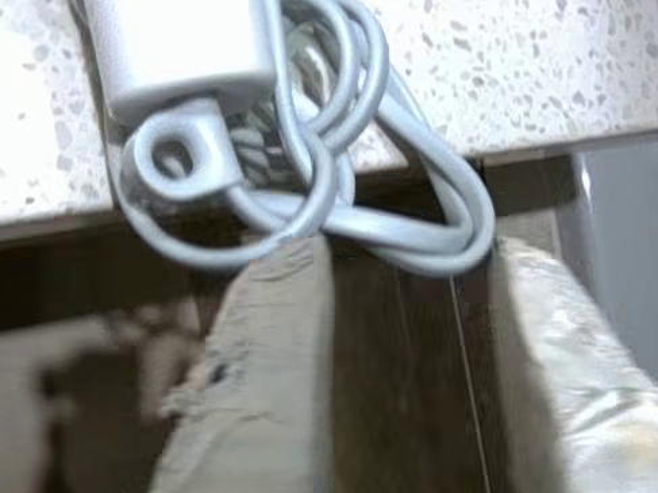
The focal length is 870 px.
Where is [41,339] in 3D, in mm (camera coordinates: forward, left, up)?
(751, 249, -81)

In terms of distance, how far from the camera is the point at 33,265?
29.70 inches

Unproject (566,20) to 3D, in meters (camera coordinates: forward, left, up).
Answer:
(0.265, -0.071, 0.067)

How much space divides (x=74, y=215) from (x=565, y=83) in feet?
0.486

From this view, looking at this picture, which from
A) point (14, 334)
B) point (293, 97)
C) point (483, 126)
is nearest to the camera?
point (293, 97)

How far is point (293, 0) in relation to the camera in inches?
7.44

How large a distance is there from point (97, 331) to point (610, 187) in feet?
1.484

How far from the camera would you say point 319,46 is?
0.640ft

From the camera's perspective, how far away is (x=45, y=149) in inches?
8.04

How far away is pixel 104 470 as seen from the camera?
2.507 feet

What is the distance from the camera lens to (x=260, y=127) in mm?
183

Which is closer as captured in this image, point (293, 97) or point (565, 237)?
point (293, 97)

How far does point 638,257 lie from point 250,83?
0.457 meters

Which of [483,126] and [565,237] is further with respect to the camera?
[565,237]

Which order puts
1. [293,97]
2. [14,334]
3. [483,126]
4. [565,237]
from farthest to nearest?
[14,334] → [565,237] → [483,126] → [293,97]

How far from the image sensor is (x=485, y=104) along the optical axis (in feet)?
0.824

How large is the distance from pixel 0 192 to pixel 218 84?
0.066 metres

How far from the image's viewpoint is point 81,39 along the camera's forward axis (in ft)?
0.687

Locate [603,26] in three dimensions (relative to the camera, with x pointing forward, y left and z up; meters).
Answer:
(0.271, -0.084, 0.067)

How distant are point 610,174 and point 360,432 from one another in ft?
1.200

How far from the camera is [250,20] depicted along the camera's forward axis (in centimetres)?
16.9

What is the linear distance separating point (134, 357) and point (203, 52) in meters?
0.650
